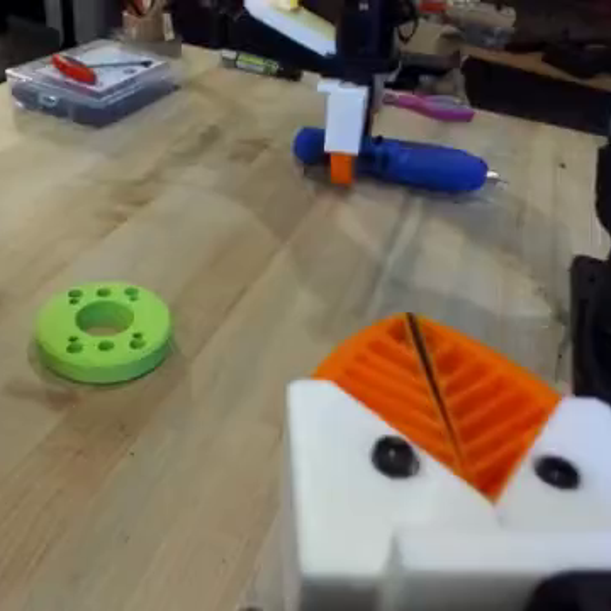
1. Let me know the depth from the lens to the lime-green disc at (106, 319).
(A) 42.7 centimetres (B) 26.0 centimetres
(A) 42.7 centimetres
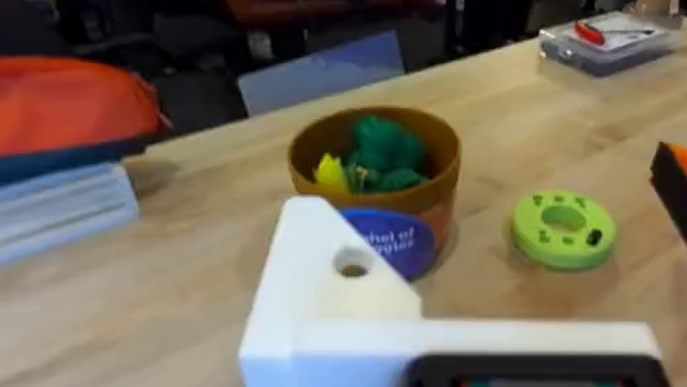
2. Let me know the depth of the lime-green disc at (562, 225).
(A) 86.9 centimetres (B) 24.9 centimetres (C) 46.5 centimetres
(C) 46.5 centimetres
